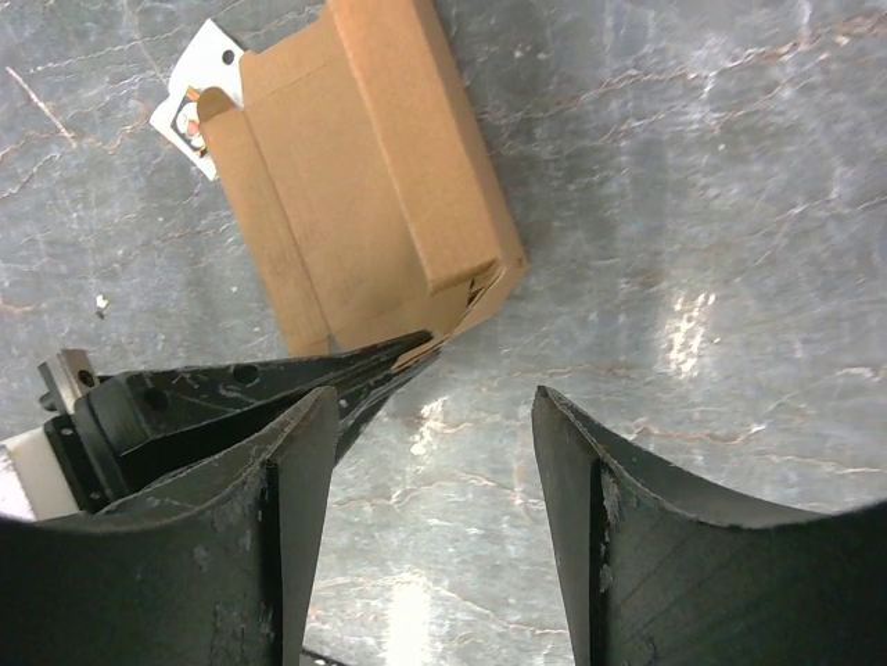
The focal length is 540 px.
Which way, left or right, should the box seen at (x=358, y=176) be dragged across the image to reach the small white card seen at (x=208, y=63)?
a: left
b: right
a
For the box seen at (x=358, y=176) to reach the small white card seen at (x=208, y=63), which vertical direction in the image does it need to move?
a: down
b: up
b
